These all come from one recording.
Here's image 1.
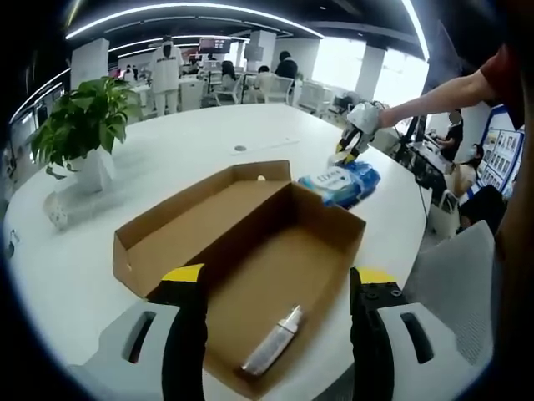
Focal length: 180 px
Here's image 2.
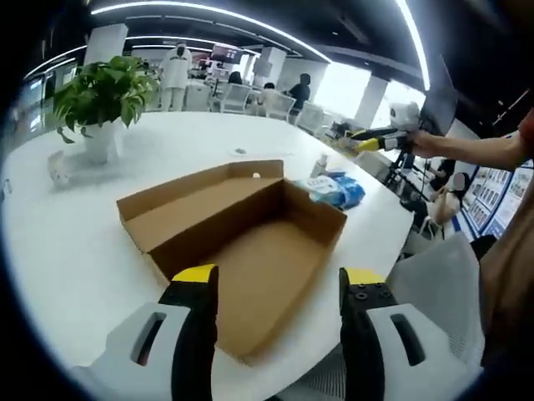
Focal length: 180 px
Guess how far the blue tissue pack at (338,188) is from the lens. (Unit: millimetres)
474
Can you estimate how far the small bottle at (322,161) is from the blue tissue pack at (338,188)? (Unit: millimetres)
98
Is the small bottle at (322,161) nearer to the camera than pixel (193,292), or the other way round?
pixel (193,292)
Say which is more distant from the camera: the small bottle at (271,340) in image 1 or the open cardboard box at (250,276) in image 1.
open cardboard box
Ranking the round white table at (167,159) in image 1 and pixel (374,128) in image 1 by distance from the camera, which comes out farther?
round white table at (167,159) in image 1
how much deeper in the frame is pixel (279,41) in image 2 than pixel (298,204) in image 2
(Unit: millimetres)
4020
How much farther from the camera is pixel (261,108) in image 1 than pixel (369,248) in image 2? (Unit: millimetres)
621
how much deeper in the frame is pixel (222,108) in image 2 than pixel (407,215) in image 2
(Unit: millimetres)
1964
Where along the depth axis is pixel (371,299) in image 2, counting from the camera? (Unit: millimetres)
66
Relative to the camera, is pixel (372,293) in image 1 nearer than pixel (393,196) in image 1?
Yep
